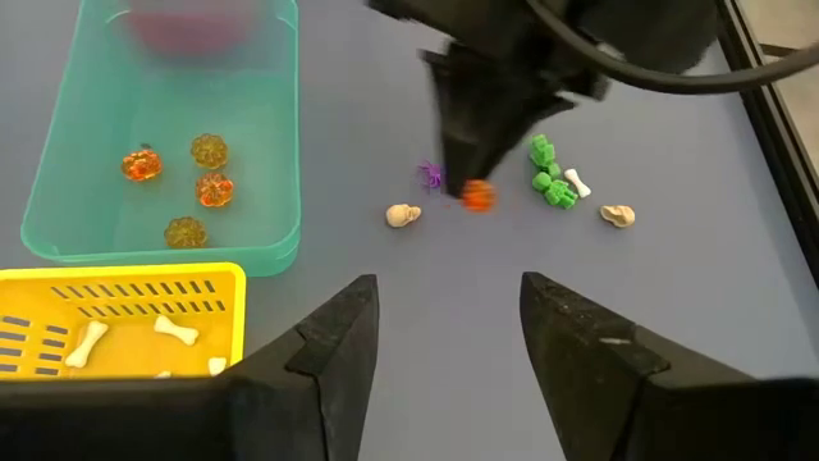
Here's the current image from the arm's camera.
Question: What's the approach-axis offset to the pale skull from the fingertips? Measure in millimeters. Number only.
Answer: 173

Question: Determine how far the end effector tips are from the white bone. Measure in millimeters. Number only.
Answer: 253

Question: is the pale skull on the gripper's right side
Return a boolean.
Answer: false

